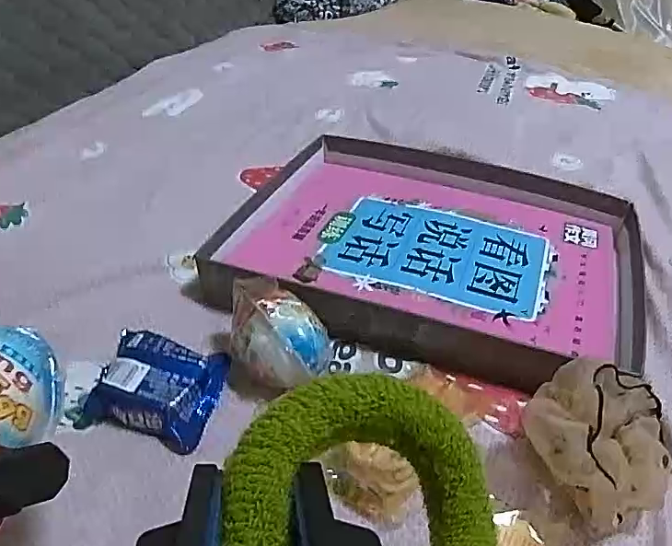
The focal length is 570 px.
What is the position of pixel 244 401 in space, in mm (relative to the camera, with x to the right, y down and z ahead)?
(-51, 73, 312)

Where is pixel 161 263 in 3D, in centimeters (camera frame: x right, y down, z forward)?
(-13.3, -0.8, 42.1)

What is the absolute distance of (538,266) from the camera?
0.425 metres

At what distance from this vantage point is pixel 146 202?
1.630ft

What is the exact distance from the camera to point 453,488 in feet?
0.403

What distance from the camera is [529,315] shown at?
0.378 meters

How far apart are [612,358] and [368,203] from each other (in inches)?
9.90

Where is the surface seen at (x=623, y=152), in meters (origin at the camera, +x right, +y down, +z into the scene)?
(0.336, -0.146, 0.588)

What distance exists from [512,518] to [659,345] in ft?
0.694

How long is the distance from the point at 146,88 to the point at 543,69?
630 millimetres

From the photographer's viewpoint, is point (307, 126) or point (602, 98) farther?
point (602, 98)

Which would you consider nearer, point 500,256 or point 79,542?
point 79,542

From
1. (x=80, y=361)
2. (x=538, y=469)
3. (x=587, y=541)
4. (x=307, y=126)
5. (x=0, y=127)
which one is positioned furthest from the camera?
(x=0, y=127)

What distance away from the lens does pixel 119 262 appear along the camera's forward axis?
420 millimetres

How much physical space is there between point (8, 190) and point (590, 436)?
556 millimetres

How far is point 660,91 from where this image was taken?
2.937 ft

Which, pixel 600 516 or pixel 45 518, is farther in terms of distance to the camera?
pixel 45 518

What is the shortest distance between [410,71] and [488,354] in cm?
59.0

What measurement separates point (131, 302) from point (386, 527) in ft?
0.792

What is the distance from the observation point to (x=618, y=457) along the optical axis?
230mm

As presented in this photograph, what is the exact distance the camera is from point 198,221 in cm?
47.3

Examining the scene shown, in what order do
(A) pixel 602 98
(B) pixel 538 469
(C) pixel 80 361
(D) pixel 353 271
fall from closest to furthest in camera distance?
(B) pixel 538 469 → (C) pixel 80 361 → (D) pixel 353 271 → (A) pixel 602 98

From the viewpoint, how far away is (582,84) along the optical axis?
82.4 centimetres
